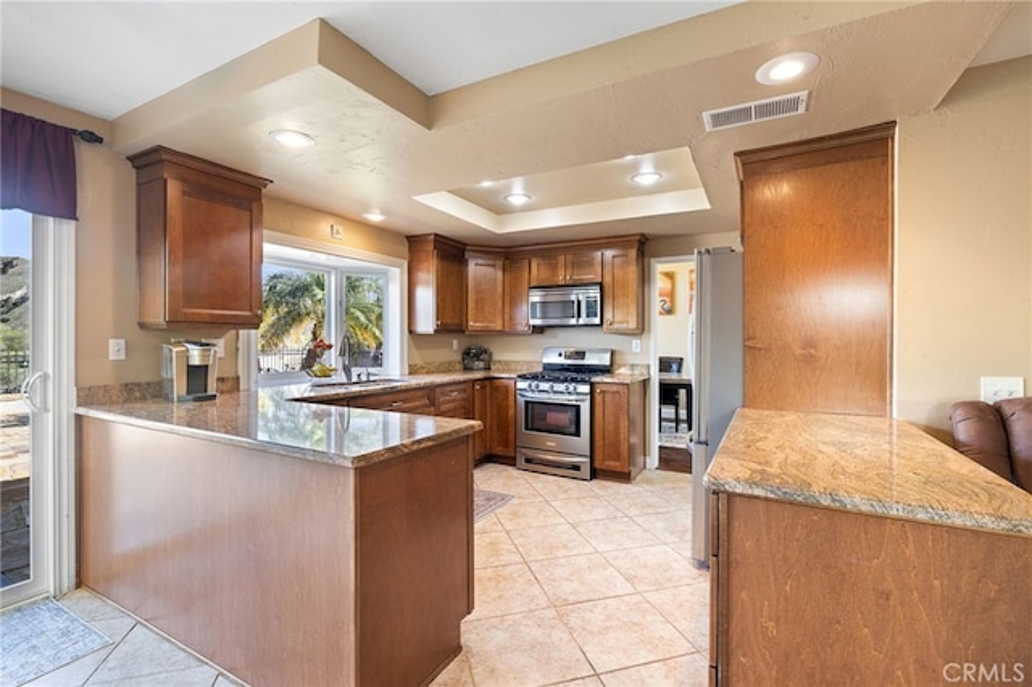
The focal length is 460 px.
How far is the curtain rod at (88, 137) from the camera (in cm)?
227.7
